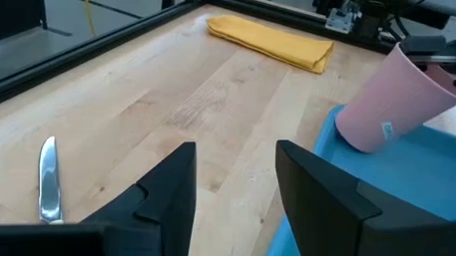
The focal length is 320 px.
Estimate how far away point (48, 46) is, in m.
2.539
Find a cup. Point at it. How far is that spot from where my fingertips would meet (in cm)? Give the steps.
Where the fingertips would meet: at (233, 151), depth ≈ 11.0 cm
Cup: at (400, 102), depth ≈ 31.6 cm
Ahead = object depth - fingertip depth = 31.6 - 11.0 = 20.6 cm
Right of the fingertips ≈ 18.5 cm
Down from the fingertips ≈ -1.2 cm
Total distance = √(ahead² + right² + down²) = √(20.6² + 18.5² + (-1.2)²) = 27.7 cm
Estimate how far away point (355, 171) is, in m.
0.350
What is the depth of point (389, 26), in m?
0.712
